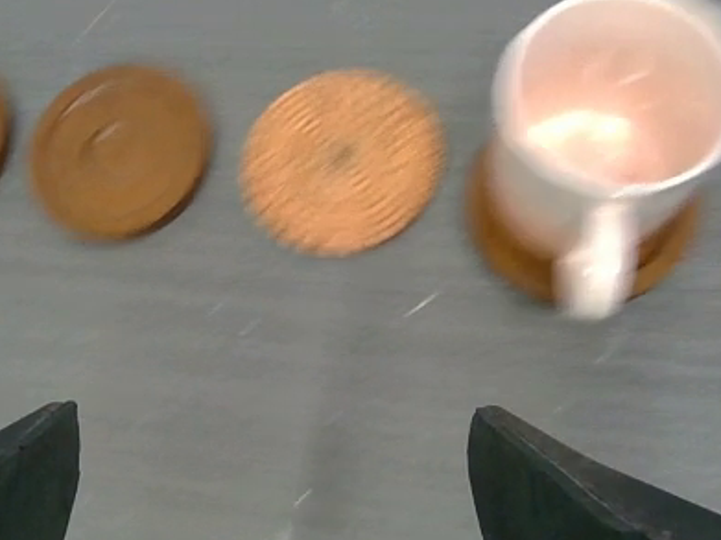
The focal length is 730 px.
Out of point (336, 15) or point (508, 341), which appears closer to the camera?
point (508, 341)

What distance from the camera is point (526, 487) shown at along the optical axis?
0.378ft

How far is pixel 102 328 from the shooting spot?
1.241ft

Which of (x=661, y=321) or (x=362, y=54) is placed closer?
(x=661, y=321)

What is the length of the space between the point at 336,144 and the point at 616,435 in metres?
0.202

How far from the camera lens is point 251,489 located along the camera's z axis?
1.122 ft

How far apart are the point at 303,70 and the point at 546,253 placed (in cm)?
17.4

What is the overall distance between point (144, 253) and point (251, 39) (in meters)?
0.142

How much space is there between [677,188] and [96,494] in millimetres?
293

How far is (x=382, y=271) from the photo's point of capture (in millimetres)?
375

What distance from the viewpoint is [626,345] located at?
35.1cm

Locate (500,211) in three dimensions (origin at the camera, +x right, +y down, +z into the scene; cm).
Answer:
(6.5, -2.7, 35.6)

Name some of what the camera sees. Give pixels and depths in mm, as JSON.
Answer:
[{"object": "pink cup", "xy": [624, 94], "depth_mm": 327}]

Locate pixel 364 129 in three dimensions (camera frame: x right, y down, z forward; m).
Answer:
(0.001, -0.074, 0.399)

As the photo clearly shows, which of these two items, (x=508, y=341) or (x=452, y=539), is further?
(x=508, y=341)

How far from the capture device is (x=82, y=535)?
0.341 metres

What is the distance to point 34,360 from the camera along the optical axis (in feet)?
1.233

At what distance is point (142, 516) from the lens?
342 mm
